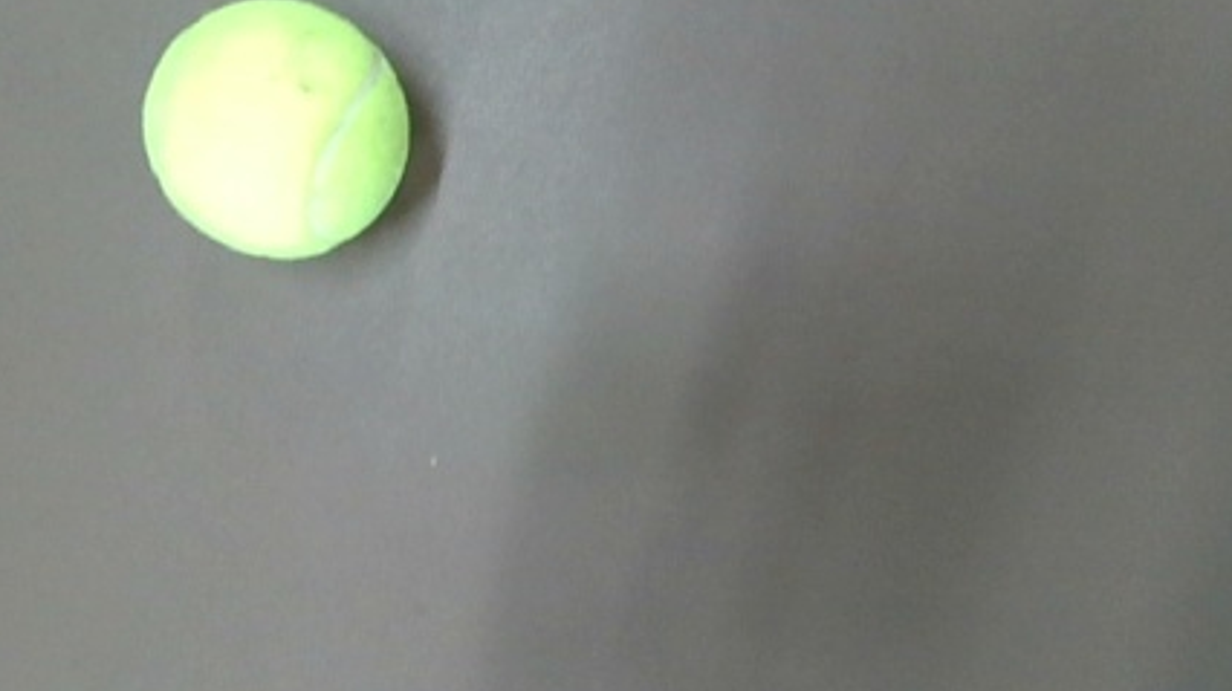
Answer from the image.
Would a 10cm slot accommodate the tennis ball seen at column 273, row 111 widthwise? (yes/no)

Yes

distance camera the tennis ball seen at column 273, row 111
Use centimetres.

27.2cm

